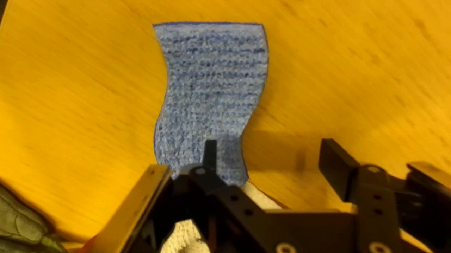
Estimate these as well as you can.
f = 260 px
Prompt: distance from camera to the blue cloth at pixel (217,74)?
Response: 15.8cm, roughly.

